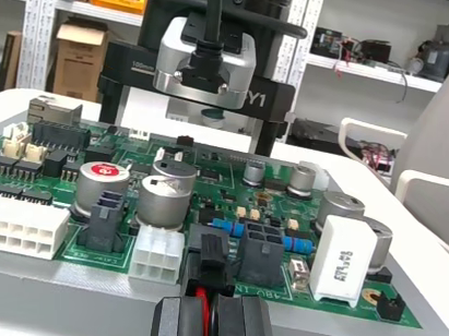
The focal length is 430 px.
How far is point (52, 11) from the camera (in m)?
2.27
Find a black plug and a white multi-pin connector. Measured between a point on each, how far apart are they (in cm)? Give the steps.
Black plug: pixel (212, 266), depth ≈ 12.1 cm
White multi-pin connector: pixel (13, 227), depth ≈ 12.7 cm
Offset across the image ≈ 6.0 cm
Depth offset = 12.7 - 12.1 = 0.6 cm
Total distance = sqrt(offset across the image^2 + depth offset^2) = sqrt(6.0^2 + 0.6^2) = 6.0 cm
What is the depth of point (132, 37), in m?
2.54
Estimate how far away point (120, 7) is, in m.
2.30
